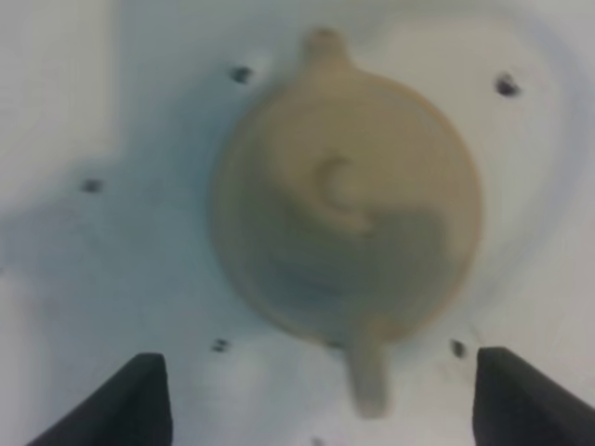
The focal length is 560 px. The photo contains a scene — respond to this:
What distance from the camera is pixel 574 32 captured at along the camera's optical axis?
23.5cm

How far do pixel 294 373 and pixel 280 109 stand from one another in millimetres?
109

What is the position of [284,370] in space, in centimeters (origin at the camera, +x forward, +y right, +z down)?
(23.4, -0.6, 6.1)

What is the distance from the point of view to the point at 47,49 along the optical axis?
24.3 centimetres

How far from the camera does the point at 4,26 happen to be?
0.244 metres

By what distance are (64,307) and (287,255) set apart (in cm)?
9.7

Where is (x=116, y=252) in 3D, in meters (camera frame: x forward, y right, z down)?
(0.239, -0.076, 0.013)

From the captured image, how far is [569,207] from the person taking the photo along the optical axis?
233 millimetres

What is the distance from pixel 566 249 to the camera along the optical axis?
0.232 metres

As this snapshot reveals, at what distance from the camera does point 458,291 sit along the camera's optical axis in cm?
23.3

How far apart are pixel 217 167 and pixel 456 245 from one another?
0.104 m

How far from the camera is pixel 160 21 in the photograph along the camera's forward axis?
241 mm

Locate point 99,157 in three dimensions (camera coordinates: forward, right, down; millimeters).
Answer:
(241, -84, -27)

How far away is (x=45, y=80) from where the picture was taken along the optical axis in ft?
0.797

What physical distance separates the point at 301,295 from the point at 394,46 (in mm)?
110

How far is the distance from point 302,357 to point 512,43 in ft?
0.512

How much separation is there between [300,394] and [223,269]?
60 millimetres

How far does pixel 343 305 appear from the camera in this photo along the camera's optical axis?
23.0 centimetres
